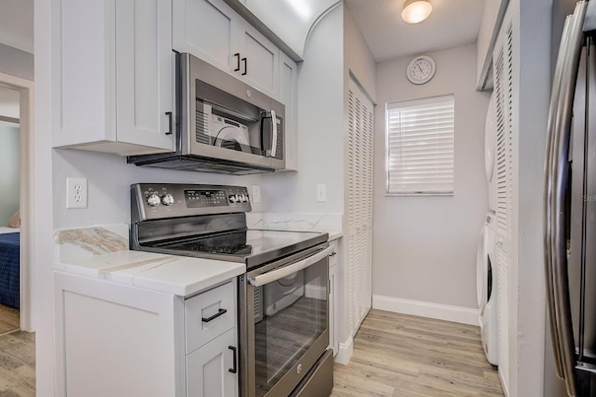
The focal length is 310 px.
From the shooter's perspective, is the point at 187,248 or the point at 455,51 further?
the point at 455,51

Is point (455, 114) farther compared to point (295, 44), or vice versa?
point (455, 114)

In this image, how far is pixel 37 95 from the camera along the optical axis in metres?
1.26

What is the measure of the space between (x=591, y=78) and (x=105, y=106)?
139 cm

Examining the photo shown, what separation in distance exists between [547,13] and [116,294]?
1.80m

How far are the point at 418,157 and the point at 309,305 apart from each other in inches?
77.1

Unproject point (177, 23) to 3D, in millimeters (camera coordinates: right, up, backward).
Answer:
(-510, 745, -1323)

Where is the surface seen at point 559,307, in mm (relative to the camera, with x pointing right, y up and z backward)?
(596, -249, -696)

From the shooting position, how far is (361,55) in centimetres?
257

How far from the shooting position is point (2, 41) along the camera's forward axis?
8.52ft

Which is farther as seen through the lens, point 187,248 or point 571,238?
point 187,248

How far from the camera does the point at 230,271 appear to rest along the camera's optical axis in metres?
1.05

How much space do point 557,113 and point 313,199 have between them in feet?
5.26

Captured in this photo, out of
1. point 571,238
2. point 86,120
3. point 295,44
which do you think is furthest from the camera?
point 295,44

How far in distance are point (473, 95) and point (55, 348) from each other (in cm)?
328

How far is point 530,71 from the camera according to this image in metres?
1.13

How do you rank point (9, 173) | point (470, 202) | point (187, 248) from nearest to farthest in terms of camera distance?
point (187, 248) < point (470, 202) < point (9, 173)

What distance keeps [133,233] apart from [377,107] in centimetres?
251

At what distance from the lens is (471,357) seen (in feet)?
7.24

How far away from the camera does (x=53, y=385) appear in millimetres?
1234

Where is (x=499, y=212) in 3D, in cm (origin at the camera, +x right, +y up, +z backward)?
(117, -8, -178)

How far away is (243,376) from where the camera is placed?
1.11 meters

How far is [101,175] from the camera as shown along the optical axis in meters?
1.36
